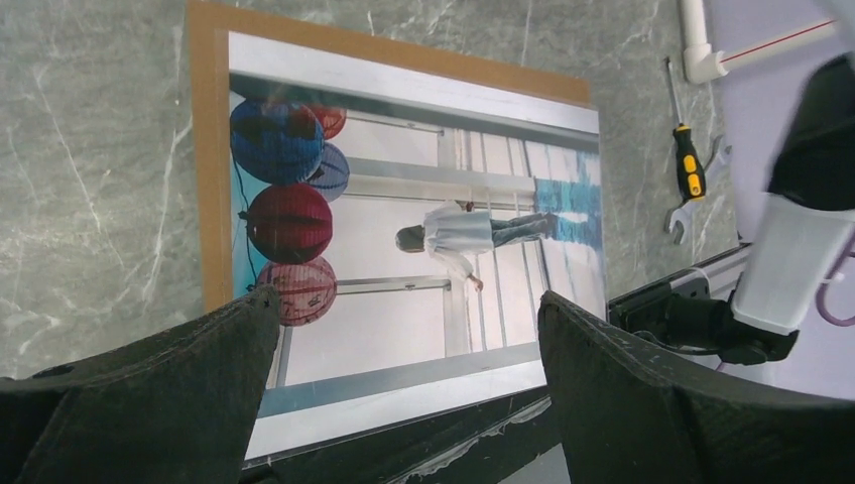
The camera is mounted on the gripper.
Q: Could you tell me how far to the left or right the marble at (99, 219) is from the fingers? Reply in plain English.
A: Lining my fingers up with the marble at (99, 219) takes a sideways move of 195 millimeters to the left.
Q: Forward gap along the tool axis between gripper tips and the marble at (99, 219)? Reply in plain English.
A: Depth-wise, along the approach, the marble at (99, 219) lies in front of the fingers by 95 millimeters.
